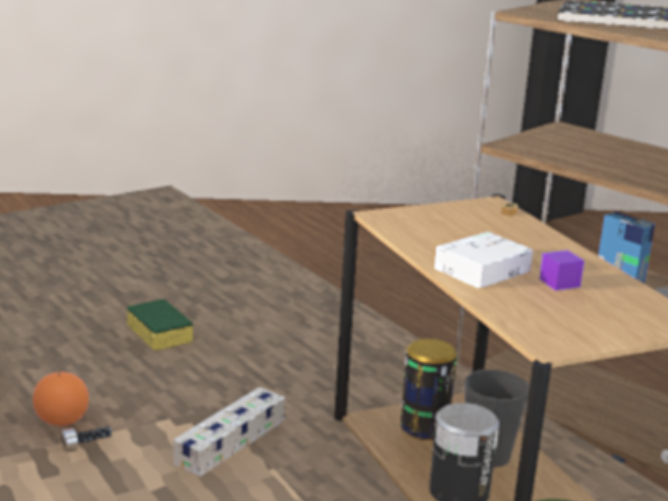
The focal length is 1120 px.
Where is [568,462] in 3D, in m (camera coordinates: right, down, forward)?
(0.305, 0.277, 1.476)

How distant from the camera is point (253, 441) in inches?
58.13

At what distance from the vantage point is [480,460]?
1.32m

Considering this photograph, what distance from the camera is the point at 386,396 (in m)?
1.61

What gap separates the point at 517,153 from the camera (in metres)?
2.30

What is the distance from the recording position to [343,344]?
1.50 meters

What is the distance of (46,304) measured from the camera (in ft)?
6.05

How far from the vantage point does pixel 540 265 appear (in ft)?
4.26

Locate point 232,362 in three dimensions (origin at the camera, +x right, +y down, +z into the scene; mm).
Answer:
(-154, 169, 1687)

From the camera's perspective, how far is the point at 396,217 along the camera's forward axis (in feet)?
4.68

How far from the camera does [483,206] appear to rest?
1480 millimetres
